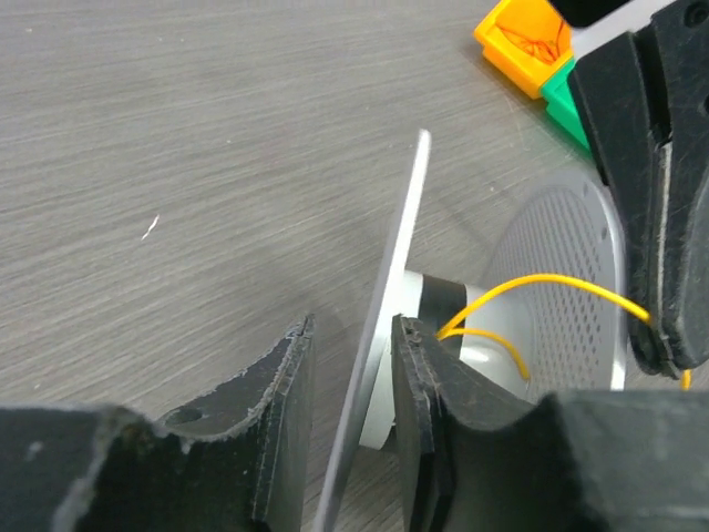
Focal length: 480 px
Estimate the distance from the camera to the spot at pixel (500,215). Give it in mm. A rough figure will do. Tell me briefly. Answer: Close to 447 millimeters.
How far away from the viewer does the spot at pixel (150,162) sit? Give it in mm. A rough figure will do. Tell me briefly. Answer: Roughly 384 millimeters from the viewpoint.
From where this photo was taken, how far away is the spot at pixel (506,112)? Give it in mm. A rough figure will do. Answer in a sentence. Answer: The depth is 558 millimeters.
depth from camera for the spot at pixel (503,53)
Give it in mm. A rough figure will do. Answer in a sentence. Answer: It's about 575 millimeters away.
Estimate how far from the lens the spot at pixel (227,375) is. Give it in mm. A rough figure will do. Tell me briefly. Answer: Somewhere near 299 millimeters.
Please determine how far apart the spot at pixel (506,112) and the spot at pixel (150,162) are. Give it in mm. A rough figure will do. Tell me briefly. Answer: Best guess: 396 millimeters.
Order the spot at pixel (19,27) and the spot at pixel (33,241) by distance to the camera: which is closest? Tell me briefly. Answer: Closer: the spot at pixel (33,241)
